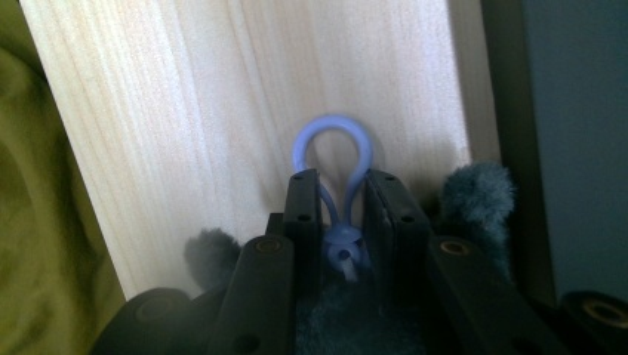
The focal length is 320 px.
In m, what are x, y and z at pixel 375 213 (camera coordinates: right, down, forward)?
(0.016, 0.010, 0.085)

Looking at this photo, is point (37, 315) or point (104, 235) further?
point (37, 315)

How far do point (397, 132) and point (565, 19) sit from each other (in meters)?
0.057

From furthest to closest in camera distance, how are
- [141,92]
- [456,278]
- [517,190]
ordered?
[141,92], [517,190], [456,278]

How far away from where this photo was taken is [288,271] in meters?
0.063

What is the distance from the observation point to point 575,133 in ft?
0.326

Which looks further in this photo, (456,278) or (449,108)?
(449,108)

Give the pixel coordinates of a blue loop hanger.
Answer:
(335, 159)

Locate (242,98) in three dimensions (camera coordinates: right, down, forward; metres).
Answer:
(-0.026, -0.029, 0.116)

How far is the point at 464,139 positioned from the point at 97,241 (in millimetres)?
224

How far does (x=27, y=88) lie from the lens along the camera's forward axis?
0.186m

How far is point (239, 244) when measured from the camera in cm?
12.7

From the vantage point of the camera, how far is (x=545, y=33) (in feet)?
0.311

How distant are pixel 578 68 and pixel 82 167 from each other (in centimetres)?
18.3

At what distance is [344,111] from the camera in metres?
0.111

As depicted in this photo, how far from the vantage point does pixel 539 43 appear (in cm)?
9.6

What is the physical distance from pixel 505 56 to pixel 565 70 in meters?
0.018

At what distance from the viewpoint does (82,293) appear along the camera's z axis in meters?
0.207
